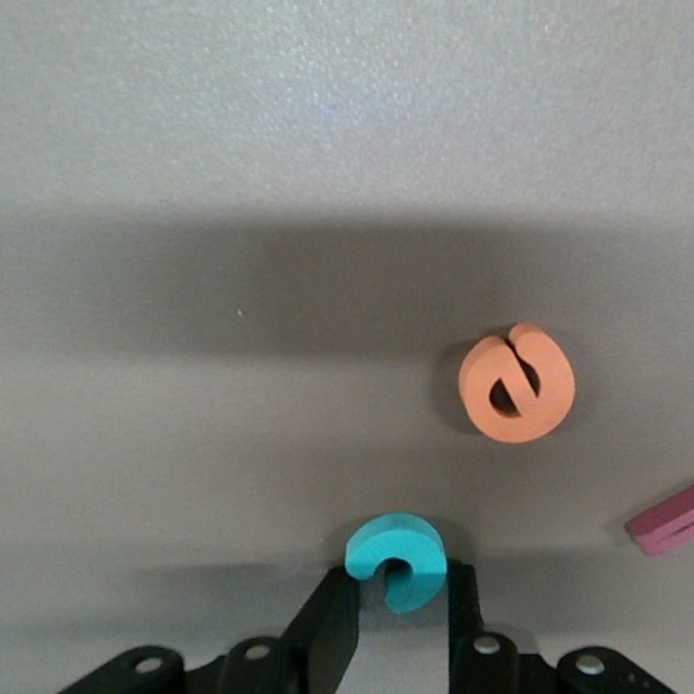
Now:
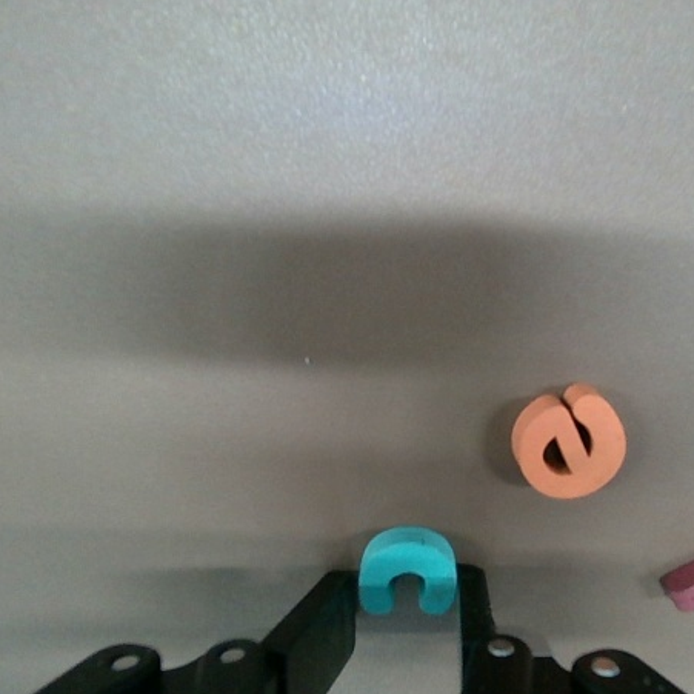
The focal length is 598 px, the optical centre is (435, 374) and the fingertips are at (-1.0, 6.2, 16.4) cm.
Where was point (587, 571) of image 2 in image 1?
[552, 526]
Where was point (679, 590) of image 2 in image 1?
[644, 534]
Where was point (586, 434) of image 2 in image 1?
[533, 374]
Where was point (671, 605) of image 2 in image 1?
[637, 551]
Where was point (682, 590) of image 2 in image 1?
[647, 533]
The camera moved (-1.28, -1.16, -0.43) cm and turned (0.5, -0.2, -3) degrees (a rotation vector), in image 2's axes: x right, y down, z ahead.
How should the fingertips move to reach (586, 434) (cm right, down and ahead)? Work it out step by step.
Same point in image 1: (533, 374)
Lens distortion: small
Corrected for the turn = (533, 374) rotated by (-0.5, 0.2, 3) degrees = (535, 384)
Parallax in x = 535 - 586 = -51 px
Pixels from centre = 535 - 435 = 100 px
Depth = (focal length × move right - pixels from centre × move ahead) / parallax = (598 × (-1.28) - 100 × (-0.43)) / (-51) = (-765.44 - (-43)) / (-51) = -722.44 / (-51) = 14.2 cm
Right of the camera = (x - centre x) × depth / focal length = (586 - 435) × 14.2 / 598 = 3.6 cm
Down from the camera = (y - centre y) × depth / focal length = (434 - 374) × 14.2 / 598 = 1.4 cm
From the fingertips = (right, down, depth) - fingertips = (3.6, 1.4, 14.2) - (-1.0, 6.2, 16.4) = (4.6, -4.8, -2.2) cm
Would the fingertips close on that exact spot? no
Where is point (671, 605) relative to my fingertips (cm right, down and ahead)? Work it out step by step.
Same point in image 1: (637, 551)
Lens distortion: small
Corrected for the turn = (637, 551) rotated by (-0.5, 0.2, 3) degrees = (630, 567)
Parallax in x = 630 - 671 = -41 px
Pixels from centre = 630 - 435 = 195 px
Depth = (focal length × move right - pixels from centre × move ahead) / parallax = (598 × (-1.28) - 195 × (-0.43)) / (-41) = (-765.44 - (-83.85)) / (-41) = -681.59 / (-41) = 16.6 cm
Right of the camera = (x - centre x) × depth / focal length = (671 - 435) × 16.6 / 598 = 6.6 cm
Down from the camera = (y - centre y) × depth / focal length = (605 - 374) × 16.6 / 598 = 6.4 cm
From the fingertips = (right, down, depth) - fingertips = (6.6, 6.4, 16.6) - (-1.0, 6.2, 16.4) = (7.6, 0.2, 0.2) cm
Would the fingertips close on that exact spot? no
